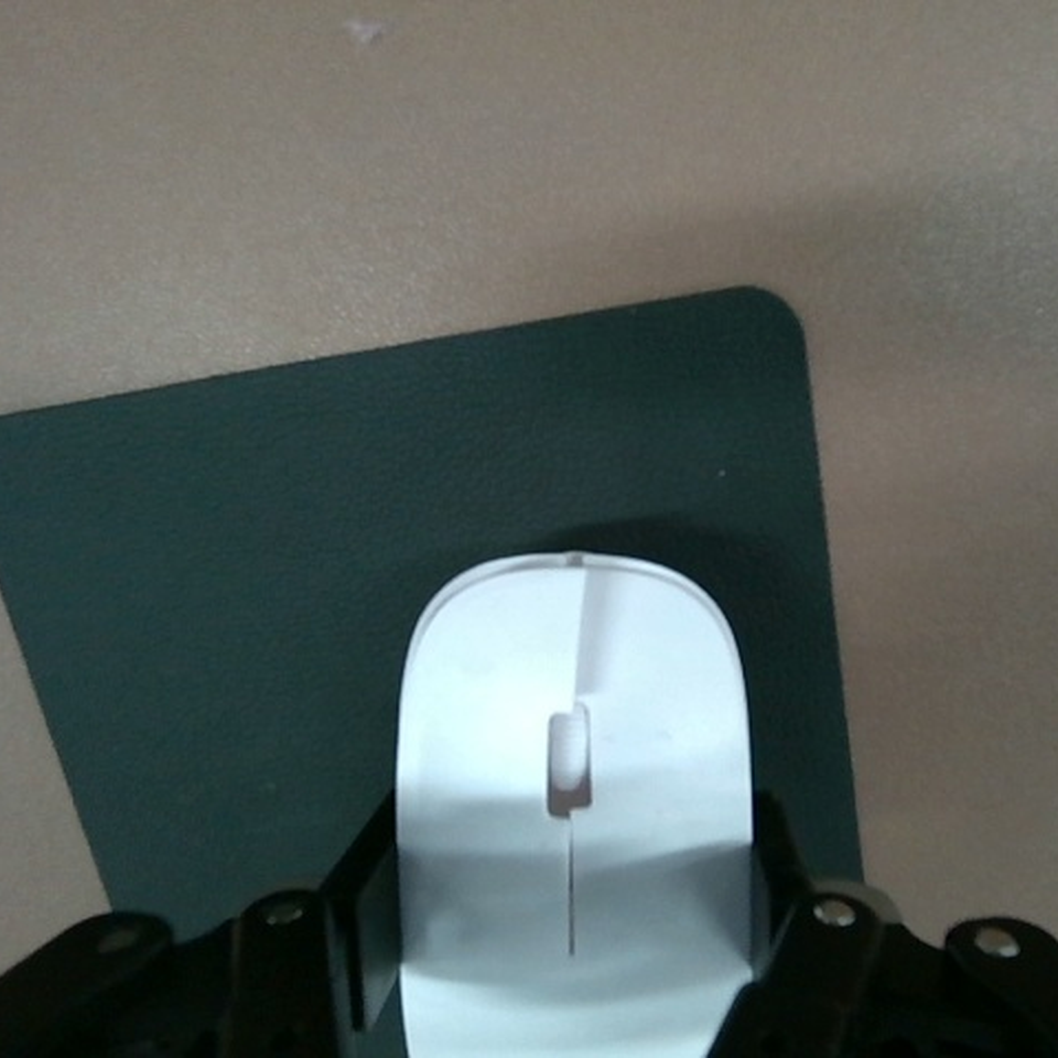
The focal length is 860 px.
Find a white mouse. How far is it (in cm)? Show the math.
Position in the image: (576, 739)
Edge pixels: (397, 805), (750, 805)
Apparent size = 750 - 397 = 353 px
True size ≈ 5.4 cm
Depth = focal length × true size / apparent size = 860 × 5.4 / 353 = 13.2 cm
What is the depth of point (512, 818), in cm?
13.0
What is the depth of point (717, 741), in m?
0.13
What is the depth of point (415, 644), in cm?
13.2
